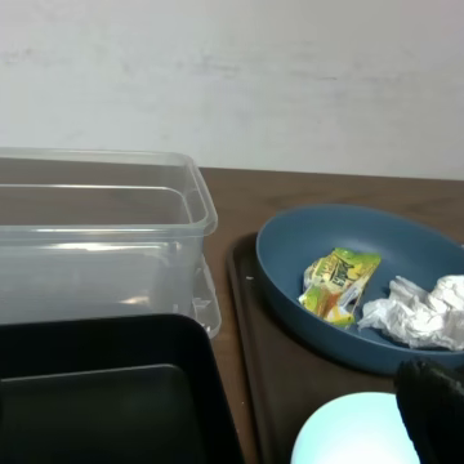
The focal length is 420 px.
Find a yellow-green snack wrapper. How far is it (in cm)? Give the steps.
Position in the image: (338, 275)
Endpoints: (309, 269), (362, 292)
Span in the image = √((362 - 309)² + (292 - 269)²) = 58 px
Physical span ≈ 5.0 cm
Distance from the camera = focal length × physical span / span in the image = 420 × 5.0 / 58 = 36.2 cm
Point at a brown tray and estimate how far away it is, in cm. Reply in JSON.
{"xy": [298, 379], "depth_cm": 30.2}
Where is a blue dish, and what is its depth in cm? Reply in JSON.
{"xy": [312, 230], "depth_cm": 42.3}
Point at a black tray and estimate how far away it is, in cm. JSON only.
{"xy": [114, 395], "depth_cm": 27.7}
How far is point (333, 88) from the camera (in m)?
0.56
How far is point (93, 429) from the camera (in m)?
0.26
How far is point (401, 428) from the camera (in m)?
0.23
